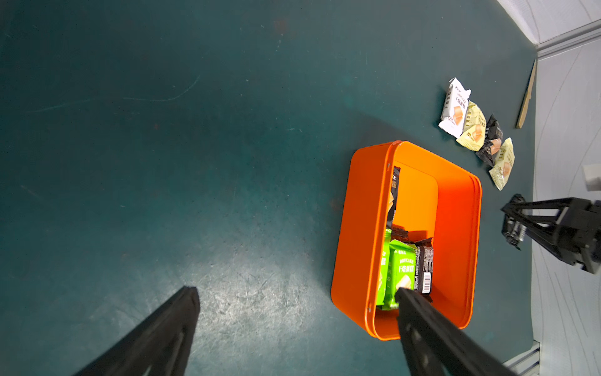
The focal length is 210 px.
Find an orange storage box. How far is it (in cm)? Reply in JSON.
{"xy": [439, 199], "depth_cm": 32.1}
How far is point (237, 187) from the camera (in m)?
0.190
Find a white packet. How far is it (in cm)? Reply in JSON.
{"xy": [458, 96], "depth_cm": 34.2}
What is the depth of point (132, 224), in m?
0.155
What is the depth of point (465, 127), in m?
0.357
